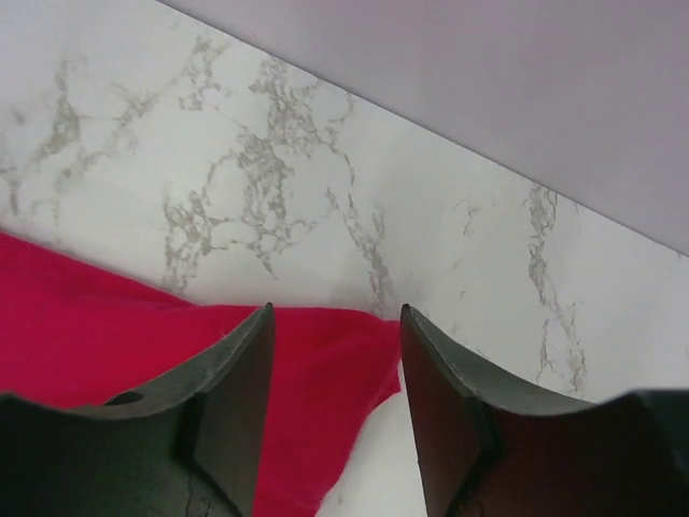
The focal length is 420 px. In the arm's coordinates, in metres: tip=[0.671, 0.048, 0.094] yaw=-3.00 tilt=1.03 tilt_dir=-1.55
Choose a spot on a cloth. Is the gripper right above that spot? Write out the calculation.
Cloth: pixel (89, 333)
Where the gripper would land: (313, 320)
Gap right in the picture ≈ -0.103 m
Gap up in the picture ≈ -0.006 m
Picture right, in the arm's axes = (cos(yaw), sin(yaw)) = (cos(-3.00), sin(-3.00)) = (-0.990, -0.141)
Picture up, in the arm's axes = (-sin(yaw), cos(yaw)) = (0.141, -0.990)
Move = gap right × picture right + gap up × picture up = -0.103 × (-0.990, -0.141) + (-0.006) × (0.141, -0.990) = (0.101, 0.020) m
Goal = tip + move = (0.671, 0.048) + (0.101, 0.020) = (0.772, 0.068) m
Length of the move = √(0.101² + 0.020²) = 0.103 m
Lined up (within 0.02 m)? 0.103 ≥ 0.02, so no
